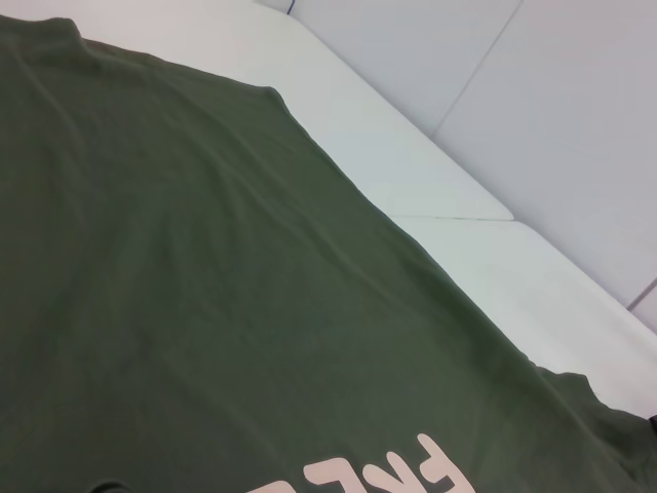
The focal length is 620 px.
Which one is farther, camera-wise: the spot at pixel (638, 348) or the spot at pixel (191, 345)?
spot at pixel (638, 348)
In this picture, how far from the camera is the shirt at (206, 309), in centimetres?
36.0
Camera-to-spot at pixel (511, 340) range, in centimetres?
53.6
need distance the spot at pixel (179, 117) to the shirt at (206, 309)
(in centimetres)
24.1
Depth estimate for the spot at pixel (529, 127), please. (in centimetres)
83.6
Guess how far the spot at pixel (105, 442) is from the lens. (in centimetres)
26.3
